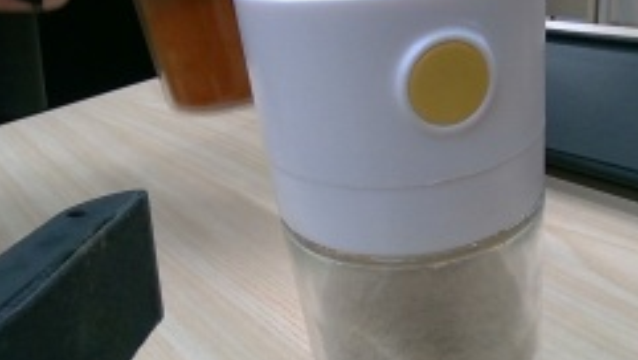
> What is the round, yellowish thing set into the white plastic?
It looks like a button.
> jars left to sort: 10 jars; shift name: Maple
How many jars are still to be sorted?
There are 10 jars left to sort.
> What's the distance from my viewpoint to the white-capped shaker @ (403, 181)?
approximately 94 mm
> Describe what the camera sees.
A container with a white top and a clear lower part stands on a pale wood-grain surface. Behind it is part of another container that looks orange-brown, and a dark, blocky shape juts in from the lower left. Something dark with a pale edge is visible at the right.
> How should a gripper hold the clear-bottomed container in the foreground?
Upright, with a gentle grip
